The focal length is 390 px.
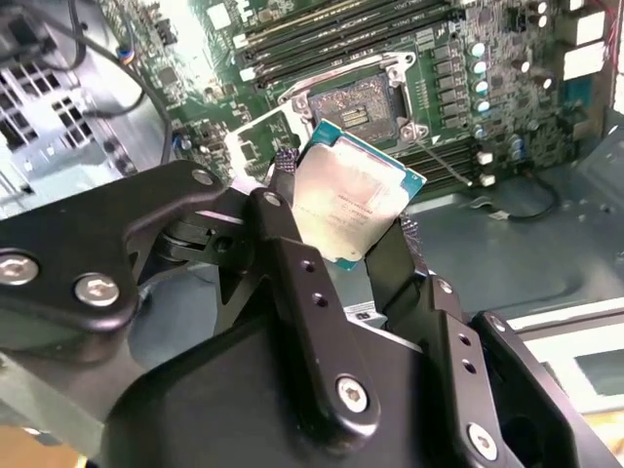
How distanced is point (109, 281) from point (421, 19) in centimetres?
26.6

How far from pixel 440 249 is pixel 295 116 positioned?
0.479ft

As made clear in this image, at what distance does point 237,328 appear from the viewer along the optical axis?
7.3 cm

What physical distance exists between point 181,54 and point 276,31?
2.76 inches

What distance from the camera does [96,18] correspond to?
0.271m

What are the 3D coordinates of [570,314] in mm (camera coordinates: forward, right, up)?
(203, 138, -44)

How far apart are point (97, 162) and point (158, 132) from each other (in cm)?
9.3

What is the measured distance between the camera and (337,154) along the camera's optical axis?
0.135m

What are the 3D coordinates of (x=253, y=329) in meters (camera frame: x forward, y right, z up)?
(0.073, -0.011, -0.018)

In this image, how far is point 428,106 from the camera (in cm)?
28.9

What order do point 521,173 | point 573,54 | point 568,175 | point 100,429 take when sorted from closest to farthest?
point 100,429, point 573,54, point 568,175, point 521,173

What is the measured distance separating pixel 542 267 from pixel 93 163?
0.287 m

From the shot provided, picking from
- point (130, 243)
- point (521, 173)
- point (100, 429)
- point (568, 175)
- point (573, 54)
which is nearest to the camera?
point (100, 429)

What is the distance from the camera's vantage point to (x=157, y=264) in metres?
0.098

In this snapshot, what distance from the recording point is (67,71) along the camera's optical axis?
0.972ft

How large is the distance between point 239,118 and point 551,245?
239mm

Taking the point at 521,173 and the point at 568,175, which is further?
the point at 521,173

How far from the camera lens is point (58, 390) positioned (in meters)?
0.055

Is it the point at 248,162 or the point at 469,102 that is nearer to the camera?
the point at 469,102

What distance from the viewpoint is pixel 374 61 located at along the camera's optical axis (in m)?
0.271

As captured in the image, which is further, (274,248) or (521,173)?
(521,173)

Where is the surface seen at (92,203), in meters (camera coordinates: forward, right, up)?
(0.076, -0.043, 0.006)

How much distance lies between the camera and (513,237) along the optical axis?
0.891 ft
